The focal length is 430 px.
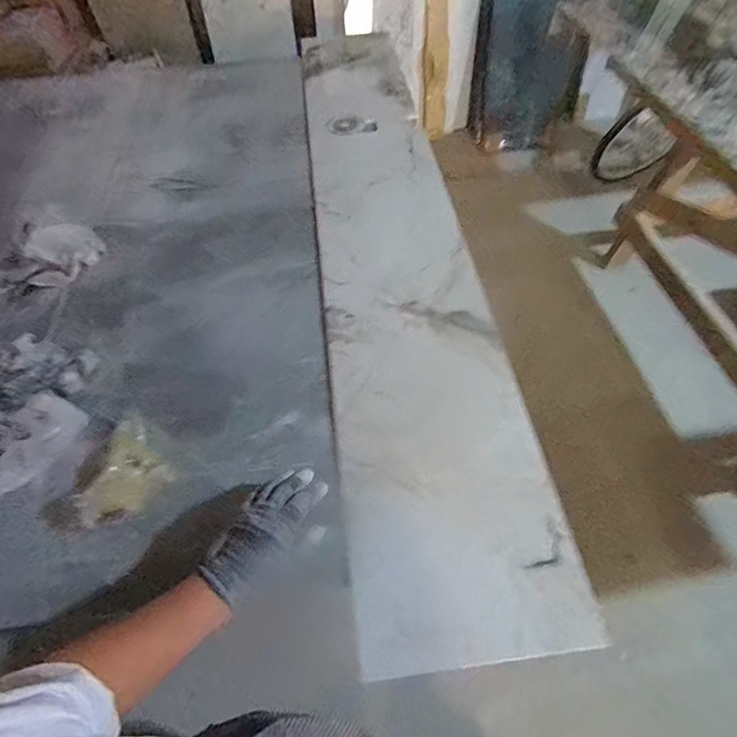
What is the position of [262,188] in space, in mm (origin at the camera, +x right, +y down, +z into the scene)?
(-243, -413, 991)

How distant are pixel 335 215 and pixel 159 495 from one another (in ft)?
2.051

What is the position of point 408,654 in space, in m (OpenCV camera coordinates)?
(0.045, 0.326, 0.492)

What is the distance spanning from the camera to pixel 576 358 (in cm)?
211.7

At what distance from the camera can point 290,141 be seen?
1.065m

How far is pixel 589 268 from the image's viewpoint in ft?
6.589

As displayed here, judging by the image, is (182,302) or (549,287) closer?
(182,302)

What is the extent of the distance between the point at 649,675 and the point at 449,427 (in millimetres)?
988

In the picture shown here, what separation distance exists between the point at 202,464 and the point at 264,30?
7.038 ft

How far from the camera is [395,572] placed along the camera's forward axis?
0.546 m

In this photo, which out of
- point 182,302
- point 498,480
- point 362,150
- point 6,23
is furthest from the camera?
point 6,23

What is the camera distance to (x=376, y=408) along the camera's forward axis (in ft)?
2.176

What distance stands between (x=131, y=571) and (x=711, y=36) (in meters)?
1.885

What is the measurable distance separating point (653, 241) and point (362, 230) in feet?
4.428

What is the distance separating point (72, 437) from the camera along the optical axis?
63.8cm

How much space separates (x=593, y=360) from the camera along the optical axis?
2042 millimetres

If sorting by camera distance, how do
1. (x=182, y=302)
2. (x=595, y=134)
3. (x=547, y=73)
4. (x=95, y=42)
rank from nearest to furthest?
(x=182, y=302) < (x=95, y=42) < (x=547, y=73) < (x=595, y=134)

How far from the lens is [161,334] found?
0.768 m

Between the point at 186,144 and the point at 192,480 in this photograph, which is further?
the point at 186,144

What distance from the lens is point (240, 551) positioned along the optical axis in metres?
0.453

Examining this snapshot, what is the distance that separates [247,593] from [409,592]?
20.0 centimetres

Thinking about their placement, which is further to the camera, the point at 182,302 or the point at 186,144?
the point at 186,144

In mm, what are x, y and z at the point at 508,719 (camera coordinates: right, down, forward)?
(363, 913, 1127)
